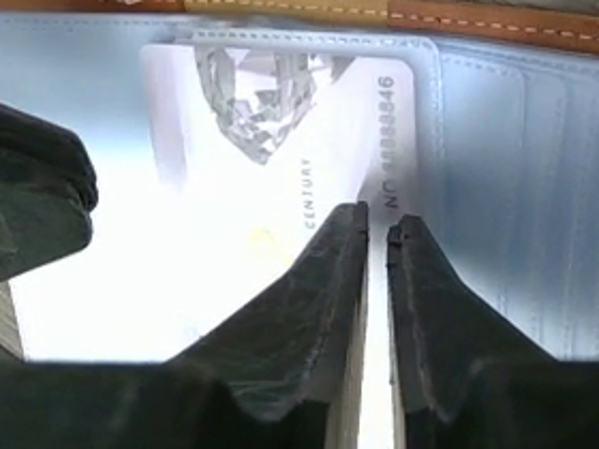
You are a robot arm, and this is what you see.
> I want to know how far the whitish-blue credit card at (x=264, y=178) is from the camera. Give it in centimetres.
15.9 centimetres.
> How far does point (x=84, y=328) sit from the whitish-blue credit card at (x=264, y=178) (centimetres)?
7.3 centimetres.
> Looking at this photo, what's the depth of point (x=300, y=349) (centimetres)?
8.7 centimetres.
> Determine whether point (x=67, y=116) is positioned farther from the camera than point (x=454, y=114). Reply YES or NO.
YES.
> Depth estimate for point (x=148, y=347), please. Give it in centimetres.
20.0 centimetres.
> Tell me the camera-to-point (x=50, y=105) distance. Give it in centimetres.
17.4 centimetres.
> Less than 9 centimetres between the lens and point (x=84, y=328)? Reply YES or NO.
NO.
